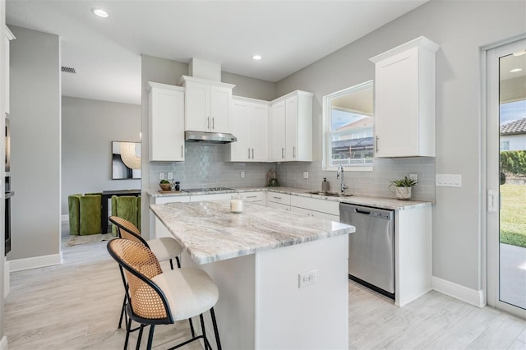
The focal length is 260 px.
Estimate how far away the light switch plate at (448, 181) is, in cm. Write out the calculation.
Edge pixels: (435, 180), (461, 180)
Actual span ≈ 26.0 cm
Apparent span = 461 − 435 = 26 px
Depth = focal length × actual span / apparent span = 260 × 26.0 / 26 = 260.0 cm
